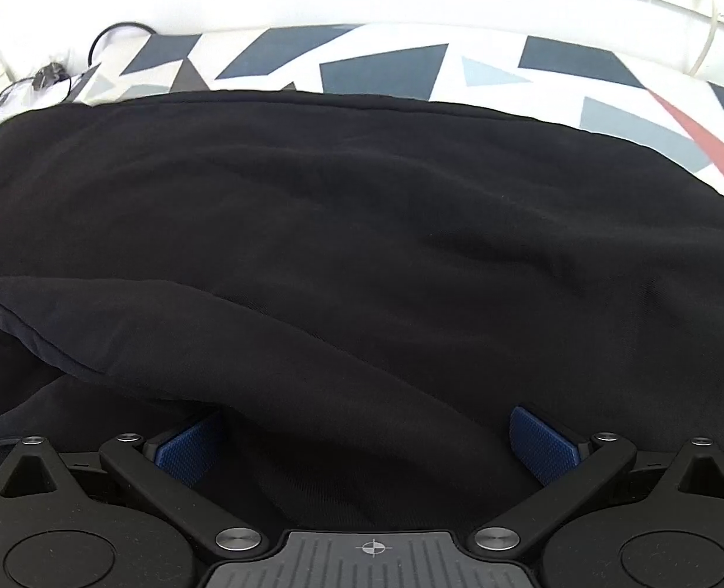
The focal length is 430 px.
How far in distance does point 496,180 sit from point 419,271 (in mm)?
68

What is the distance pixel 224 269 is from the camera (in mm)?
197

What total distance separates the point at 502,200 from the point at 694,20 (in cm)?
30.7

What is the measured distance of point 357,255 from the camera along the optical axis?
193 mm

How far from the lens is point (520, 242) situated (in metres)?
0.176

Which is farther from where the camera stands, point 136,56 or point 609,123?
point 136,56

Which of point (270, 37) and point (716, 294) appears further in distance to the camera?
point (270, 37)

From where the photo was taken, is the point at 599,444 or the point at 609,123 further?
the point at 609,123

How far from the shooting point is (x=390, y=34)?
13.85 inches

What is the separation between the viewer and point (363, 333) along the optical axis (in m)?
0.171

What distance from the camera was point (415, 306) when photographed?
0.578 feet

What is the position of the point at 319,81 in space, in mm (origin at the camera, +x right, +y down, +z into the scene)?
(-34, -165, 314)

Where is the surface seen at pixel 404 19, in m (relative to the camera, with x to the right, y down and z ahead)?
(0.040, -0.268, 0.369)

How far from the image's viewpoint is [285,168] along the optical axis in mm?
224

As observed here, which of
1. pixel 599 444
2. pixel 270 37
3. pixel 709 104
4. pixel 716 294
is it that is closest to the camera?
pixel 599 444

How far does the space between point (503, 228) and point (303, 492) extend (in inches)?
5.20

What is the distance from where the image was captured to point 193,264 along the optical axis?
0.657ft

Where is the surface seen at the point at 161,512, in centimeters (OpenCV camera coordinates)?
(-3.4, 3.6, 6.2)

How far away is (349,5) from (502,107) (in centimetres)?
22.2

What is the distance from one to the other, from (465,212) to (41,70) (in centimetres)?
71.6

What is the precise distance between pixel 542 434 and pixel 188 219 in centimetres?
19.2

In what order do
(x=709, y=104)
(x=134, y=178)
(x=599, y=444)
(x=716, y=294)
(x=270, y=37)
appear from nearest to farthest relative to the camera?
1. (x=599, y=444)
2. (x=716, y=294)
3. (x=134, y=178)
4. (x=709, y=104)
5. (x=270, y=37)

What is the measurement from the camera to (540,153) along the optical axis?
213mm
